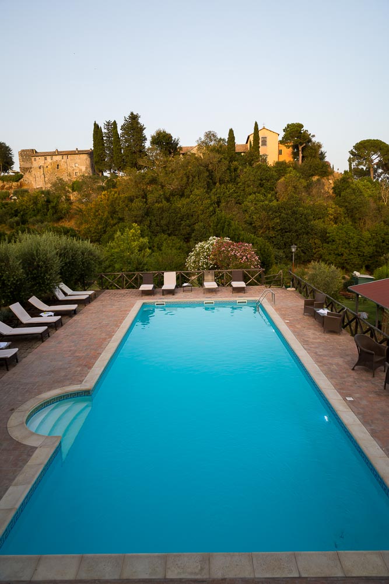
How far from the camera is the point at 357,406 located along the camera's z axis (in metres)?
6.48

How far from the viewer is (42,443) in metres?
5.55

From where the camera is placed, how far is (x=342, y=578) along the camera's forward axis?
341cm

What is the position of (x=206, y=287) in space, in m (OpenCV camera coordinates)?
(0.53, -0.19, 16.25)

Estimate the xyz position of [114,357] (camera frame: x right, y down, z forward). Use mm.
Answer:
(-2027, 1664, 9586)

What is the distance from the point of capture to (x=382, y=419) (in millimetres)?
6008

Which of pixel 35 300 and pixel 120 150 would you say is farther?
pixel 120 150

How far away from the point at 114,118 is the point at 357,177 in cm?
3713

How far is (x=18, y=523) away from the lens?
168 inches

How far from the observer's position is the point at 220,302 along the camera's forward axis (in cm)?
1508

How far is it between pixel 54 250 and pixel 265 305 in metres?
8.14

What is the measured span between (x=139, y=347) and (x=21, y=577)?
7.06m

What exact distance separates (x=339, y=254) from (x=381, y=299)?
2865 centimetres

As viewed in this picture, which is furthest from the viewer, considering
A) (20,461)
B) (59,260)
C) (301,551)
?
(59,260)

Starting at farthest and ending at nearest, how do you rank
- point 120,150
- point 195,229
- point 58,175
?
point 58,175
point 120,150
point 195,229

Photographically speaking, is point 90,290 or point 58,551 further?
point 90,290

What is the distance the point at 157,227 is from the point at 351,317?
27.9 meters

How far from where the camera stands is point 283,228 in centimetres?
3625

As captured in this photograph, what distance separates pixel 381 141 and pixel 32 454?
199 ft

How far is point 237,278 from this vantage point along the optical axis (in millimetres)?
17562

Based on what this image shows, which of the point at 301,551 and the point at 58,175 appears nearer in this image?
the point at 301,551

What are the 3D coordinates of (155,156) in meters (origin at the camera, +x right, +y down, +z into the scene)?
(-4.39, -15.17, 42.47)

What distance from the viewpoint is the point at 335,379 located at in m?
7.64
